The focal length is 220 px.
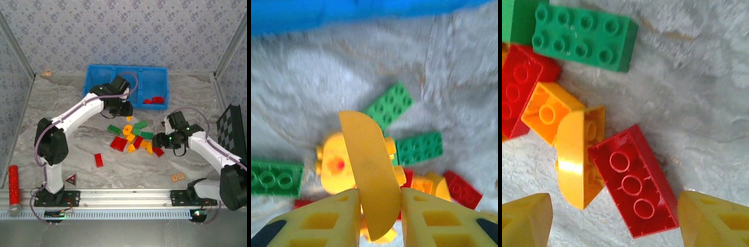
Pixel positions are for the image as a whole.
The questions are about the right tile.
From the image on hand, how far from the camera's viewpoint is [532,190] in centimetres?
19.0

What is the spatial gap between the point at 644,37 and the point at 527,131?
115mm

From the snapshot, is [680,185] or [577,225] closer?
[680,185]

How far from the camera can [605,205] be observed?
16.8cm

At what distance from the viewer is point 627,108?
0.148 m

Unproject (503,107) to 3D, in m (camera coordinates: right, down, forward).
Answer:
(-0.091, -0.012, 0.157)

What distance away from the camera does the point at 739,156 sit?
5.19 inches

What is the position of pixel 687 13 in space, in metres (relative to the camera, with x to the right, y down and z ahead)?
(0.036, -0.064, 0.127)

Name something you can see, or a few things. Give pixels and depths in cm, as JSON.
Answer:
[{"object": "red brick", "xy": [633, 181], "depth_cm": 13.9}]

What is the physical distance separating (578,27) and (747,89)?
104 mm

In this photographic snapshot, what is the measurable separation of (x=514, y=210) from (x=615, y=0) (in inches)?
5.16

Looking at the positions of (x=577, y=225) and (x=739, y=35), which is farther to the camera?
(x=577, y=225)

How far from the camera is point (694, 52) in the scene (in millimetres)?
129

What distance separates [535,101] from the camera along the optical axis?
0.484 ft

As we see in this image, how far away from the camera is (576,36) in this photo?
0.427ft

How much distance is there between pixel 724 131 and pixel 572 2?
0.132 m

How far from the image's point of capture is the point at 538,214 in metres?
0.078

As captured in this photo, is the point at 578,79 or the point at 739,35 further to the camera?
the point at 578,79
